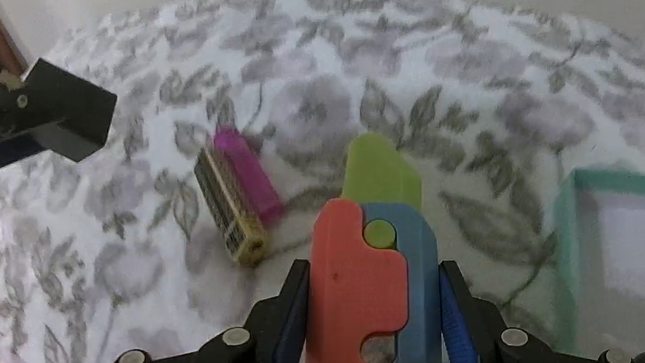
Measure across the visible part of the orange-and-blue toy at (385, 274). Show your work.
Actual size ~ 4.0 cm
Opposite edges: (310, 270), (438, 277)
Size in the image = sqrt((438 - 310)**2 + (277 - 270)**2) = 128 px
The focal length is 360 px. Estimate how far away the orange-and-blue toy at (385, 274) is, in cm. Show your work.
Depth = focal length * actual size / size in the image = 360 * 4.0 / 128 = 11.2 cm
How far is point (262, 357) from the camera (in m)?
0.073
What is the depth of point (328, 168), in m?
0.214
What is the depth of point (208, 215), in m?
0.205
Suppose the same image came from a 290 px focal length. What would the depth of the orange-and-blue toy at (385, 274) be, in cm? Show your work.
Depth = focal length * actual size / size in the image = 290 * 4.0 / 128 = 9.1 cm
